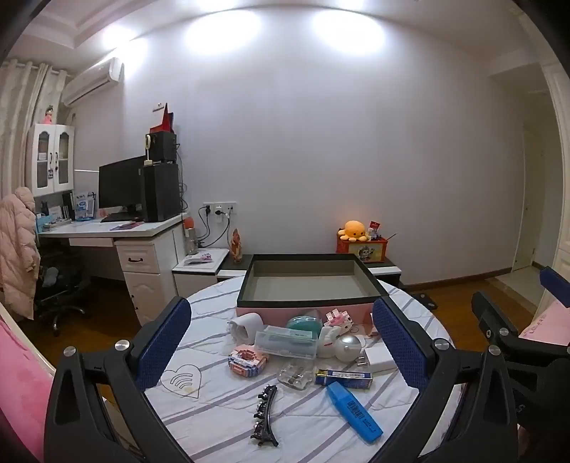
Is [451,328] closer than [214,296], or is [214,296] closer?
[214,296]

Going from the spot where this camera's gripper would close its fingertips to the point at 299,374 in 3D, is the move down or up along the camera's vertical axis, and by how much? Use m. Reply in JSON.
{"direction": "down", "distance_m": 0.160}

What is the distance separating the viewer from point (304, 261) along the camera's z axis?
583 millimetres

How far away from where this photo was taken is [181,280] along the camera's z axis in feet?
4.147

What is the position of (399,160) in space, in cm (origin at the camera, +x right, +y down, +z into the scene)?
(91.7, -56.8, 143.5)

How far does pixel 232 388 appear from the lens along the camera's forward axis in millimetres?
237

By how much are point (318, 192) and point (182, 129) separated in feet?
3.663

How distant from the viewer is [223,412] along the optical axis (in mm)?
196

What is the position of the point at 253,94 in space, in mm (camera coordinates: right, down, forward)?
(-187, -993, 1327)

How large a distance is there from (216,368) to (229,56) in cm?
184.2

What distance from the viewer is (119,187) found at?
1.324 metres

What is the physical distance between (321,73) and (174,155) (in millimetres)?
1214

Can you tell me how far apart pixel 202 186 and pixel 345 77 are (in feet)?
4.424

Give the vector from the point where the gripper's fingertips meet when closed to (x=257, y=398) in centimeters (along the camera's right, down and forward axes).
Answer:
(-2.7, 17.5, 9.1)

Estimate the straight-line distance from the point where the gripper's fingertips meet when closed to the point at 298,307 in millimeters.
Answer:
251

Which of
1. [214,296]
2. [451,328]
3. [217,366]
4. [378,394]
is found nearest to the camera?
[378,394]

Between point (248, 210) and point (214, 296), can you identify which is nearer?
point (214, 296)

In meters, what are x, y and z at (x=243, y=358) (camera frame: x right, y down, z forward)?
(-0.053, 0.181, 0.282)

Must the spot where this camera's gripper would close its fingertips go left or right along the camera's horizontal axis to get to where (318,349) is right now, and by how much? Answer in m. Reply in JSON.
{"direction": "right", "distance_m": 0.059}

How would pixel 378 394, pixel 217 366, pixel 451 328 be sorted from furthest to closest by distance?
1. pixel 451 328
2. pixel 217 366
3. pixel 378 394

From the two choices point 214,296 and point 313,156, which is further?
point 313,156

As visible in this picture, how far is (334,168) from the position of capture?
1.466 metres

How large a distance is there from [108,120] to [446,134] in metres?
3.013

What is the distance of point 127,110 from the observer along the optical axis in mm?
1321

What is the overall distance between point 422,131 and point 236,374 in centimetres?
194.4

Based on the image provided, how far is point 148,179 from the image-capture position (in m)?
1.146

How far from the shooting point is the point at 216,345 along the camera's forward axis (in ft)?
1.047
